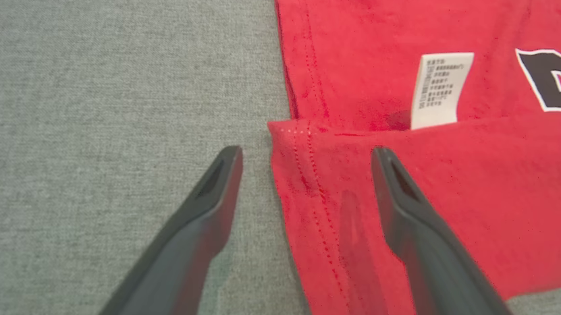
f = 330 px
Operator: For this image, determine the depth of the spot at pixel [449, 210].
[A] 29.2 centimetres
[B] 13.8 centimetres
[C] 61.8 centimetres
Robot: B
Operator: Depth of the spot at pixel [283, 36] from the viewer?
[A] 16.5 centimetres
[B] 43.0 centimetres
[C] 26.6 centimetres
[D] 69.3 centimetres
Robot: A
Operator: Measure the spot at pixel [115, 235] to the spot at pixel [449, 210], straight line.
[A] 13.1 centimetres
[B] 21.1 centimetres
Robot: A
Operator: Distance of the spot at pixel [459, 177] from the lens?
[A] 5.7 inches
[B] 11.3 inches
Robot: A
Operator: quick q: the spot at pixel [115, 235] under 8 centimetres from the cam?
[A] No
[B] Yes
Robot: A
